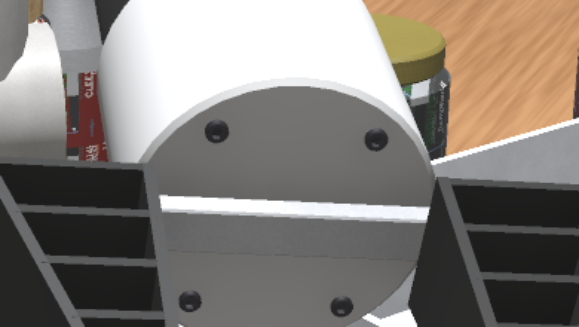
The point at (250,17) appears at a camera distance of 0.438 metres.
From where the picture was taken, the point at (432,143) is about 0.997 metres away.
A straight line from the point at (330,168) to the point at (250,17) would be 0.038 metres long.
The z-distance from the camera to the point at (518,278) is 0.403 metres.
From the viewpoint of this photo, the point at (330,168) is 0.427 metres away.
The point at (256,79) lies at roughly 0.415 metres from the camera.
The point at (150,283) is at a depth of 0.388 metres.
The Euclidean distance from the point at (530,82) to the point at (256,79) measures 0.915 metres.
